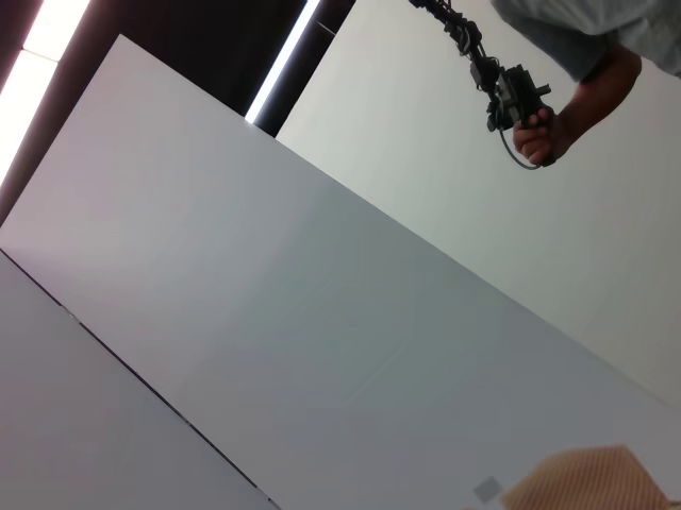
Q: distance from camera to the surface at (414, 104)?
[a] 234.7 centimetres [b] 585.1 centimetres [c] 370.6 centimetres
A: [a]
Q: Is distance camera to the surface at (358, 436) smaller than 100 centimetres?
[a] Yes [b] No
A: [a]
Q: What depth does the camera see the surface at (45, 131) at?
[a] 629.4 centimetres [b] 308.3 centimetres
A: [b]
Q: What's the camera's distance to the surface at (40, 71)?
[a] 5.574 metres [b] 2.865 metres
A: [b]
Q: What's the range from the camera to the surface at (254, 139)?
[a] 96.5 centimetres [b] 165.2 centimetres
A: [a]
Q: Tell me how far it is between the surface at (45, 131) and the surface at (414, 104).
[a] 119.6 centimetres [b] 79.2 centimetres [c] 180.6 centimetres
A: [c]
